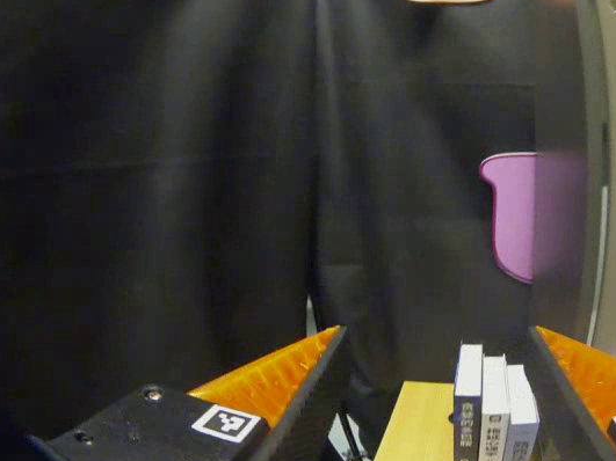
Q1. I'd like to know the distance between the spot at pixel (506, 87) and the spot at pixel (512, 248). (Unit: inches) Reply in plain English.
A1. The segment joining the spot at pixel (506, 87) and the spot at pixel (512, 248) has a length of 13.8 inches.

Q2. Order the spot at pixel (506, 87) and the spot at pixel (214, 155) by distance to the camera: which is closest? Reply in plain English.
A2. For the spot at pixel (506, 87) versus the spot at pixel (214, 155), closer to the camera is the spot at pixel (214, 155).

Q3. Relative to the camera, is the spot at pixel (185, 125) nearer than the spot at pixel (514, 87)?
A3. yes

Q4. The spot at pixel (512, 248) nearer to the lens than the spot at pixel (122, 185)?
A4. no

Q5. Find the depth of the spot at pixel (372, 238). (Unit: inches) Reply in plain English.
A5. The camera depth at the spot at pixel (372, 238) is 28.0 inches.

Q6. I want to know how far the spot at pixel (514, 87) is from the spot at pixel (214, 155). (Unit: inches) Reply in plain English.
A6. A straight line from the spot at pixel (514, 87) to the spot at pixel (214, 155) would be 20.4 inches long.

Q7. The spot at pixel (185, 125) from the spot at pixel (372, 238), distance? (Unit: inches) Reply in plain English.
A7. The estimated distance from the spot at pixel (372, 238) to the spot at pixel (185, 125) is 17.1 inches.

